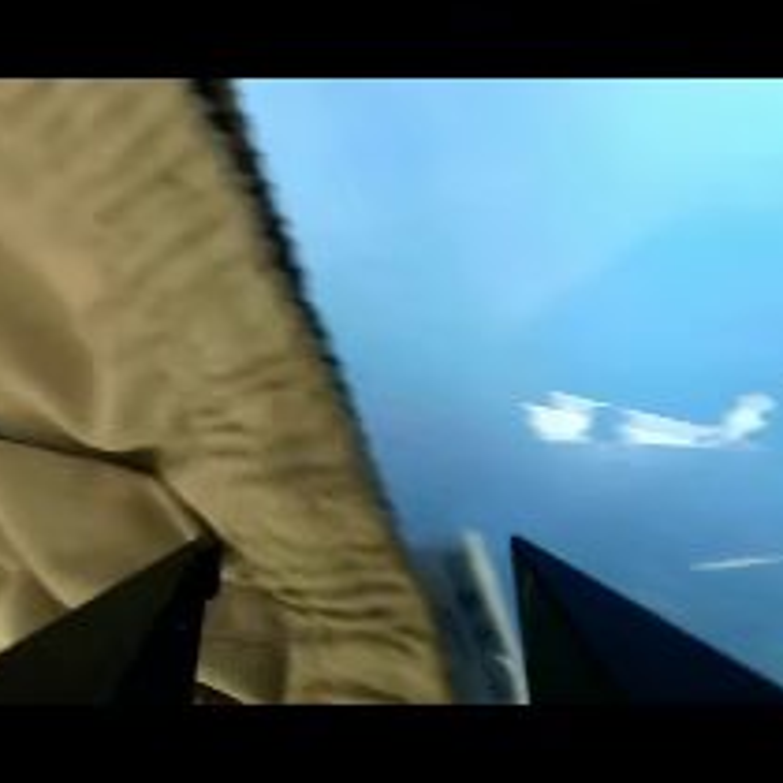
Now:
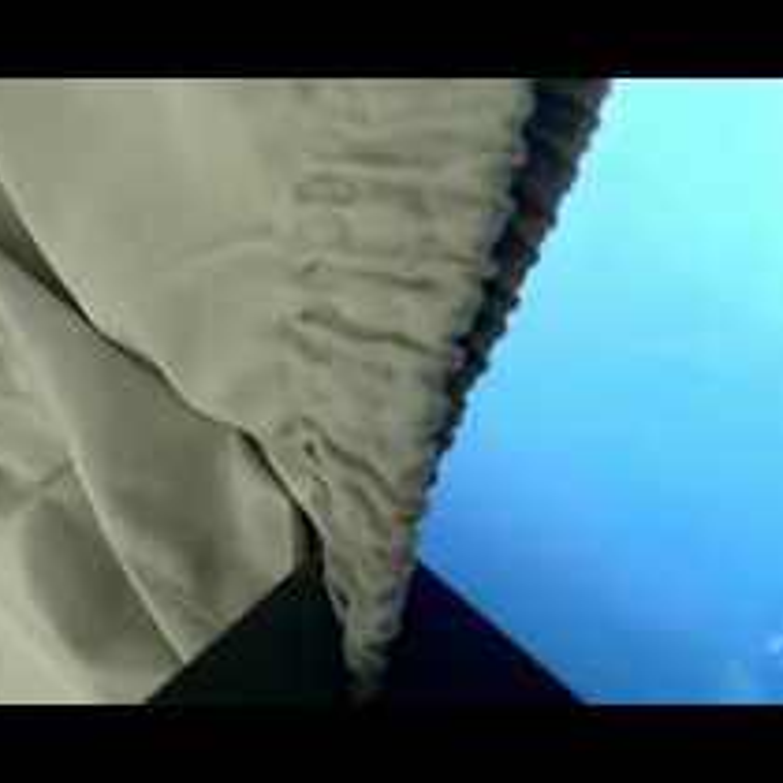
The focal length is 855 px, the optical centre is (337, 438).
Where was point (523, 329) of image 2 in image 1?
[321, 251]
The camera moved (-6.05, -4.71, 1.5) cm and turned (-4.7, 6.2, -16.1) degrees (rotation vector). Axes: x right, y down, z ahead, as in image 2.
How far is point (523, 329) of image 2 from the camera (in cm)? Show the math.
Match in image 1: (321, 251)
Lens distortion: small
Corrected for the turn = (321, 251) rotated by (4.7, -6.2, 16.1) degrees = (292, 166)
Shift in x = 292 − 523 = -231 px
Pixels from centre = 292 − 337 = -45 px
Depth = (focal length × move right − pixels from centre × move ahead) ÷ shift = (855 × (-6.05) − (-45) × 1.5) ÷ (-231) = (-5172.75 − (-67.5)) ÷ (-231) = -5105.25 ÷ (-231) = 22.1 cm
